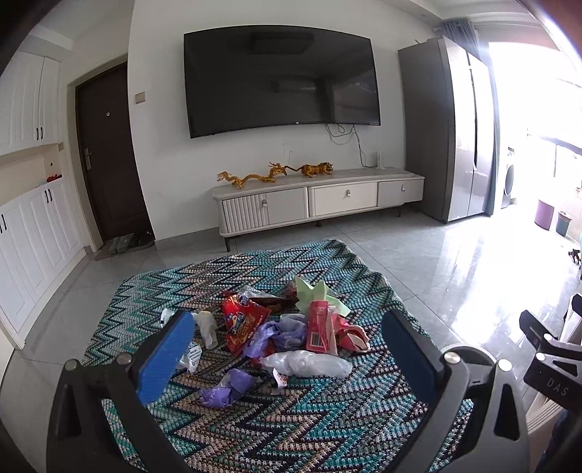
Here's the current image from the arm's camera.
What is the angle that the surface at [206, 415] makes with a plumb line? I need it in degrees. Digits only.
90
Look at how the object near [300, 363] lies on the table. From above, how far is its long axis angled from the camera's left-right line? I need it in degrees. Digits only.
16
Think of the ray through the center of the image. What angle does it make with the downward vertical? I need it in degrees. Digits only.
63
